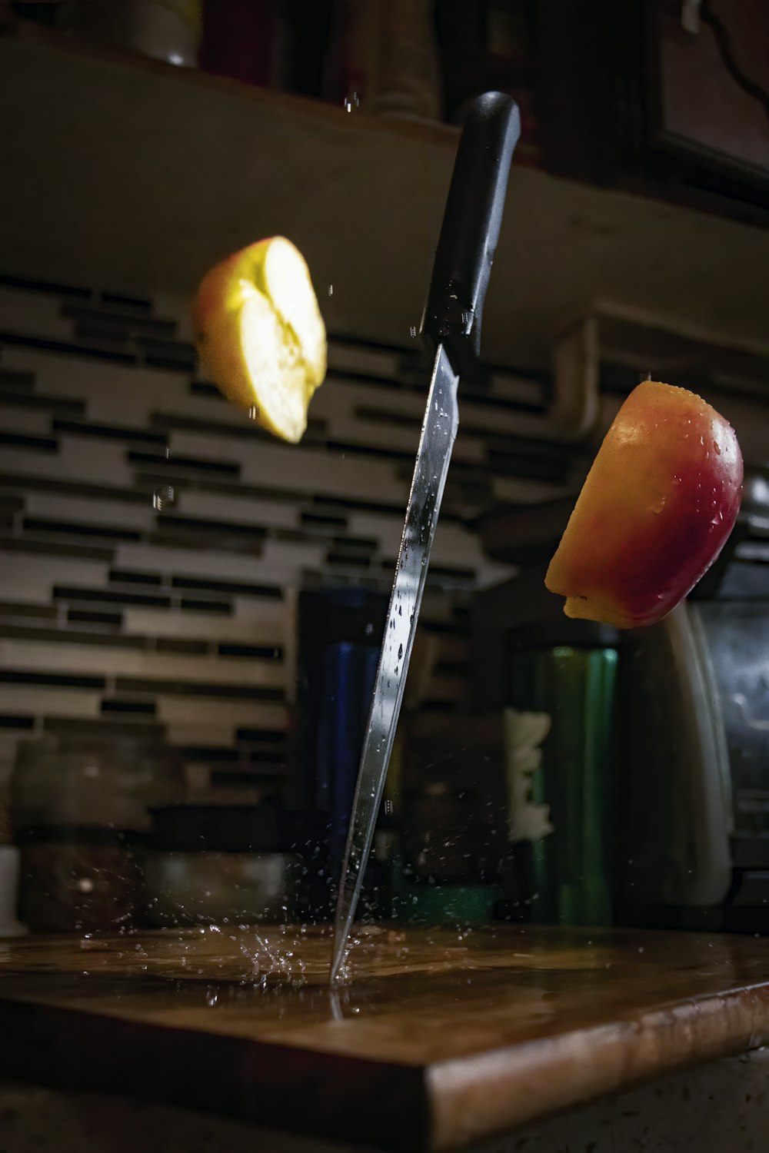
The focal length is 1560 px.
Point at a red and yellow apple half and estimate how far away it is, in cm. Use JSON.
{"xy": [649, 510], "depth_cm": 45.1}
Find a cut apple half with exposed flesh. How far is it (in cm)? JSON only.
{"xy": [264, 333], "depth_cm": 57.1}
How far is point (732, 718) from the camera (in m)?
0.59
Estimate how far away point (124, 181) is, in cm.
60.5
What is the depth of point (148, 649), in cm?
61.7
